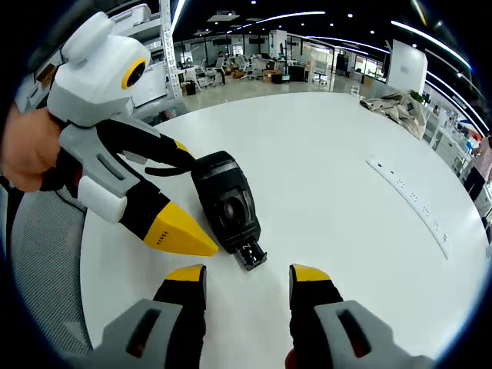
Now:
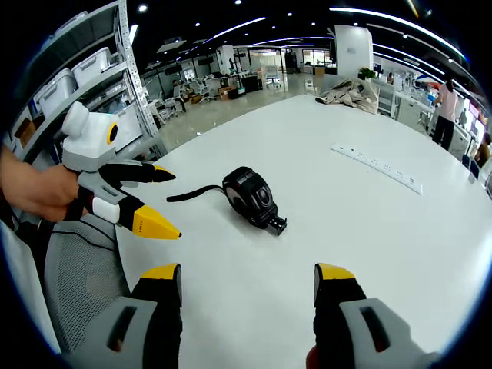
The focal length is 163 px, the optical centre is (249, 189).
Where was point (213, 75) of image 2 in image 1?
[260, 56]
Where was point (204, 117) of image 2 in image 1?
[242, 93]
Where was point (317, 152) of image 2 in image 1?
[348, 161]
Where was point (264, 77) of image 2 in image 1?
[312, 71]
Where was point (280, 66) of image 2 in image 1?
[331, 65]
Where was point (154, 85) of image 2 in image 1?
[199, 52]
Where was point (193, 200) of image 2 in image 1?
[169, 178]
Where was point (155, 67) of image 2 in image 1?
[204, 35]
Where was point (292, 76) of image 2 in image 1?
[340, 78]
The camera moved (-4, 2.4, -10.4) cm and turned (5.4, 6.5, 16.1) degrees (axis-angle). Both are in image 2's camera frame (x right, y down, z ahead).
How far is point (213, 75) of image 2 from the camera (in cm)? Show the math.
Same point in image 1: (260, 56)
Lens distortion: too large to triangulate
Depth ≈ 437.6 cm
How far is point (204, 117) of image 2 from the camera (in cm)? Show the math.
Same point in image 1: (242, 93)
Lens distortion: too large to triangulate
Depth ≈ 330.4 cm
